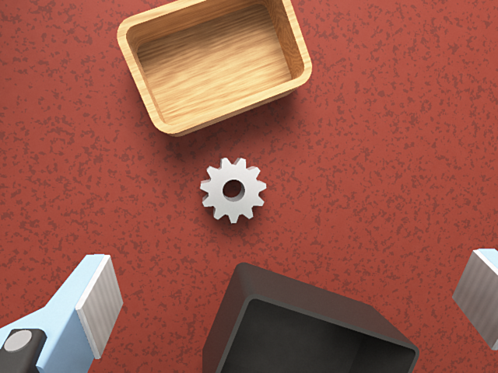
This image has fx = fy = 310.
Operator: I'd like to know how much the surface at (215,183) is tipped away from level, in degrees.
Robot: 0
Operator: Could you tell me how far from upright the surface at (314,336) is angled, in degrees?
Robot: 90
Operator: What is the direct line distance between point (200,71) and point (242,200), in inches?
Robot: 3
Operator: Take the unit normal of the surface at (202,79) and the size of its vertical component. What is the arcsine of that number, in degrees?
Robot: 90
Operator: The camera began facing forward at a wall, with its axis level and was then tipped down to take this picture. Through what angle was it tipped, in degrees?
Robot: 80
